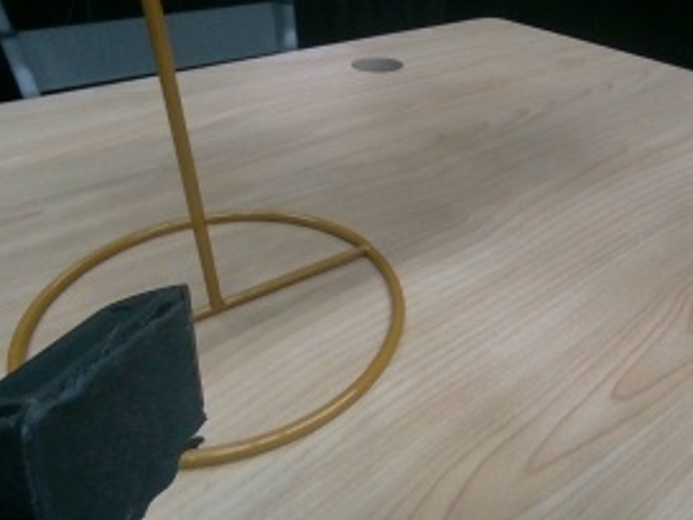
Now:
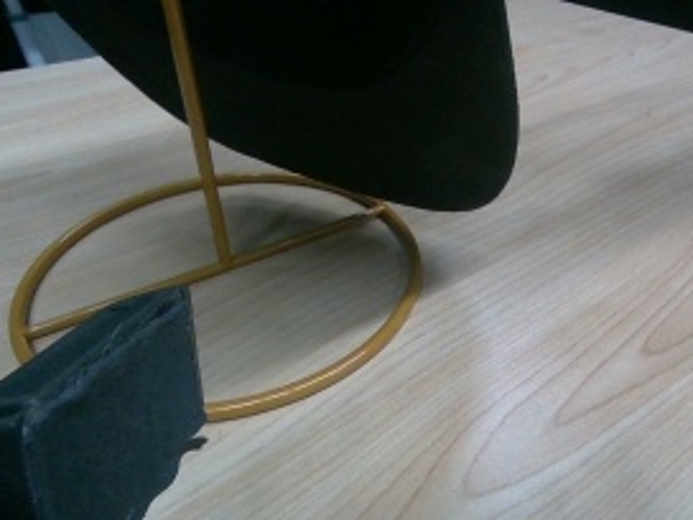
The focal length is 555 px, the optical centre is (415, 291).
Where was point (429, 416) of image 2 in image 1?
[408, 464]
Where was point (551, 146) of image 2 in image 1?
[531, 184]
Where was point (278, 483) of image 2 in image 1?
out of view
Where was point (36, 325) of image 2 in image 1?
hidden
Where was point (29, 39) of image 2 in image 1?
[20, 62]
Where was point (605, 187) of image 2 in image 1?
[581, 227]
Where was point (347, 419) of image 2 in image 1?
[330, 467]
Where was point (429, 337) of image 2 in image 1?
[409, 384]
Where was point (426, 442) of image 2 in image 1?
[405, 490]
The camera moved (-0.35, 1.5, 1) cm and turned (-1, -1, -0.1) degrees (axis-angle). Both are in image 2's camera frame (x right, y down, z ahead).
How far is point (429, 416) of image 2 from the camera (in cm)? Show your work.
Same point in image 1: (408, 464)
Lens distortion: small
Without the rotation = (408, 464) rotated by (1, 1, 0.1) degrees = (417, 453)
Shift in y = 453 - 416 = 37 px
Pixels from centre = 453 - 291 = 162 px
Depth = (focal length × move down - pixels from centre × move ahead) / shift = (555 × 1.5 - 162 × 1) / 37 = (832.5 - 162) / 37 = 670.5 / 37 = 18.1 cm
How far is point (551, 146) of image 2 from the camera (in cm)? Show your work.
Same point in image 1: (531, 184)
Lens distortion: small
Without the rotation = (531, 184) rotated by (1, 1, 0.1) degrees = (542, 174)
Shift in y = 174 - 146 = 28 px
Pixels from centre = 174 - 291 = -117 px
Depth = (focal length × move down - pixels from centre × move ahead) / shift = (555 × 1.5 - (-117) × 1) / 28 = (832.5 - (-117)) / 28 = 949.5 / 28 = 33.9 cm
